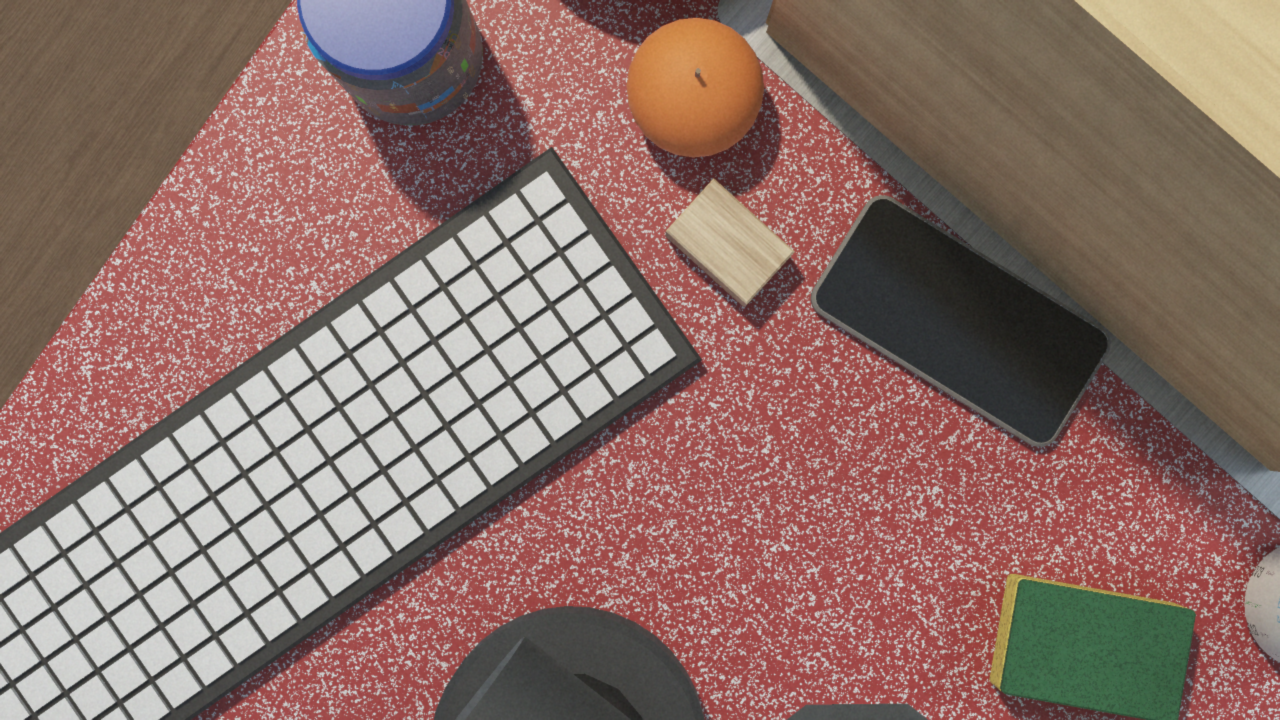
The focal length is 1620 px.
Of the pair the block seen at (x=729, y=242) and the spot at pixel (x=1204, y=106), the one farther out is the block seen at (x=729, y=242).
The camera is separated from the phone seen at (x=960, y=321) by 81 cm.
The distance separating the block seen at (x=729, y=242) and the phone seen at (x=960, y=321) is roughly 12 cm.
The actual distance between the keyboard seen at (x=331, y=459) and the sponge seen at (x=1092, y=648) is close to 38 cm.
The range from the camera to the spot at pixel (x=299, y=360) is 80 cm.
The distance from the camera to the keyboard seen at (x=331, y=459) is 80 cm.
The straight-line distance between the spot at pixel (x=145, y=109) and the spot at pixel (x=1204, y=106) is 123 cm.
